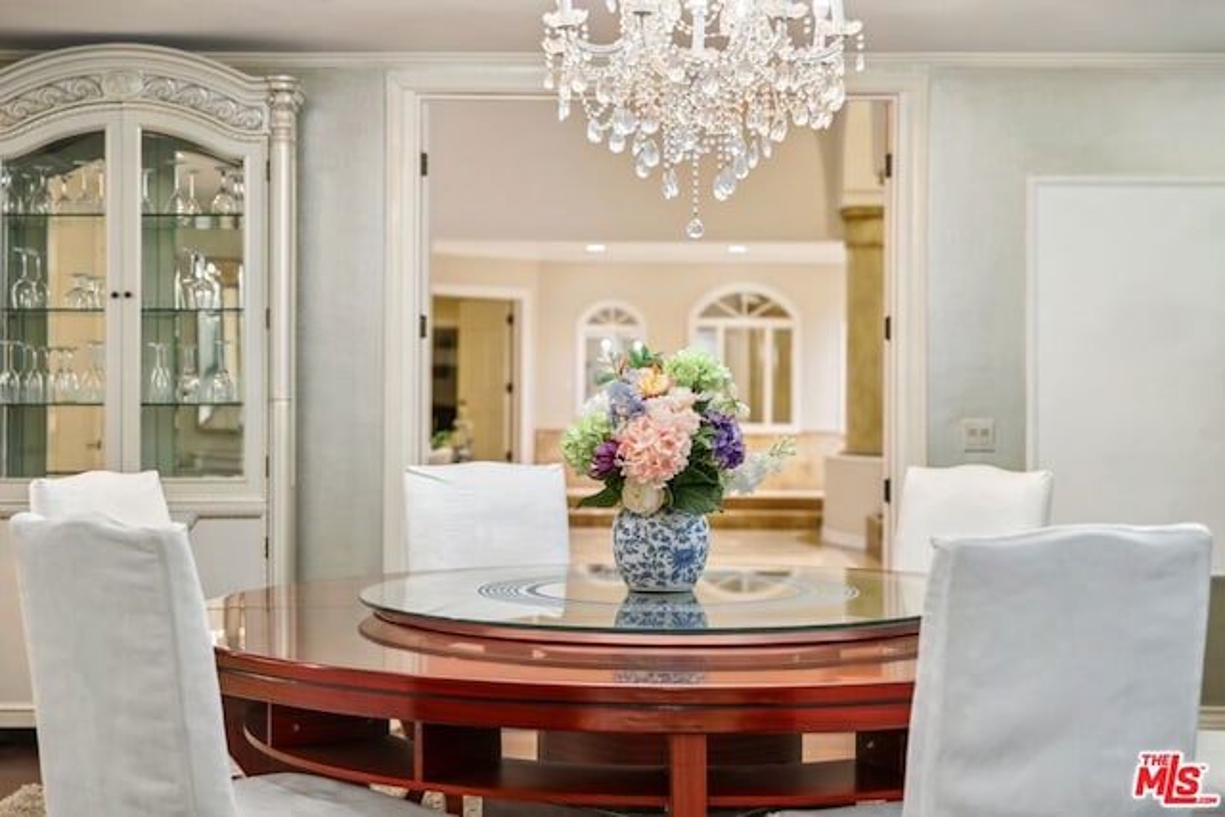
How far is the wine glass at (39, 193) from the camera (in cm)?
453.5
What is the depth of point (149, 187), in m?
4.496
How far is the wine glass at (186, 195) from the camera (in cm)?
451.6
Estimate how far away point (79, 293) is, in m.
4.520
